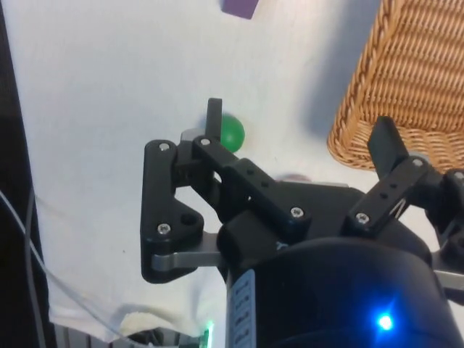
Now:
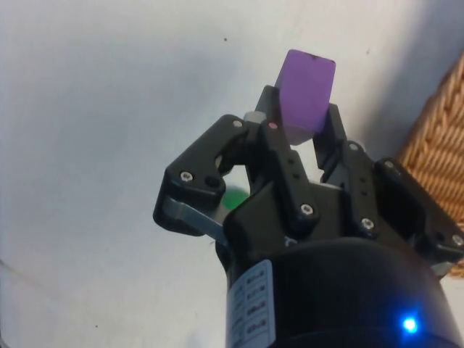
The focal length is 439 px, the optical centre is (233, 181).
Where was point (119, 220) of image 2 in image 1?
[128, 151]
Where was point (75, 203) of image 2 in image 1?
[90, 137]
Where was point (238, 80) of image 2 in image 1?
[212, 11]
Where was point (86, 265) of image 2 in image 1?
[107, 195]
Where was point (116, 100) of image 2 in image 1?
[110, 39]
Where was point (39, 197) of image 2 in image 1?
[59, 134]
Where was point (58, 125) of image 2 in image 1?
[66, 67]
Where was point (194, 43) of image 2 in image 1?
out of view
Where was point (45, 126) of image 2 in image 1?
[55, 68]
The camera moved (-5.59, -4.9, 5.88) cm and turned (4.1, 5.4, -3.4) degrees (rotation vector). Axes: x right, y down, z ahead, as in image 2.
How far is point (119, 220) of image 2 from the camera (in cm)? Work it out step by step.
In image 1: (128, 151)
Lens distortion: small
With the camera's turn undone = (128, 151) rotated by (-4.1, -5.4, 3.4) degrees = (85, 175)
Disparity in y = 175 - 220 = -45 px
Pixels from centre = 175 - 181 = -6 px
Depth = (focal length · move down - pixels from centre · move ahead) / disparity = (439 · (-4.9) - (-6) · 5.88) / (-45) = (-2151.1 - (-35.28)) / (-45) = -2115.82 / (-45) = 47.0 cm
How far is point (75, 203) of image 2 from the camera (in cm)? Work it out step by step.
In image 1: (90, 137)
Lens distortion: small
With the camera's turn undone = (90, 137) rotated by (-4.1, -5.4, 3.4) degrees = (46, 158)
Disparity in y = 158 - 203 = -45 px
Pixels from centre = 158 - 181 = -23 px
Depth = (focal length · move down - pixels from centre · move ahead) / disparity = (439 · (-4.9) - (-23) · 5.88) / (-45) = (-2151.1 - (-135.24)) / (-45) = -2015.86 / (-45) = 44.8 cm
